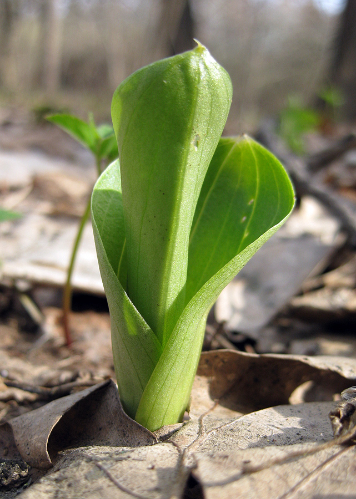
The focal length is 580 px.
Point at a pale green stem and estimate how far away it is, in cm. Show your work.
Location: (72, 263)
Edges: (67, 345), (97, 157)
Span in pixels = √((97 − 67)² + (345 − 157)²) = 190 px
Real span ≈ 7.2 cm
Distance = focal length × real span / span in pixels = 580 × 7.2 / 190 = 22.0 cm
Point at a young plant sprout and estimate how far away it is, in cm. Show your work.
Location: (178, 224)
Edges: (150, 429), (200, 46)
Span in pixels = √((200 − 150)² + (429 − 46)²) = 386 px
Real span ≈ 9.4 cm
Distance = focal length × real span / span in pixels = 580 × 9.4 / 386 = 14.1 cm
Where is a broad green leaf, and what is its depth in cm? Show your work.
Location: (165, 173)
Edges: (160, 342), (178, 56)
Span in pixels = √((178 − 160)² + (342 − 56)²) = 287 px
Real span ≈ 6.5 cm
Distance = focal length × real span / span in pixels = 580 × 6.5 / 287 = 13.1 cm
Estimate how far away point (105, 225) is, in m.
0.151
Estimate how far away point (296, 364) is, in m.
0.174
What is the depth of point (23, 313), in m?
0.248
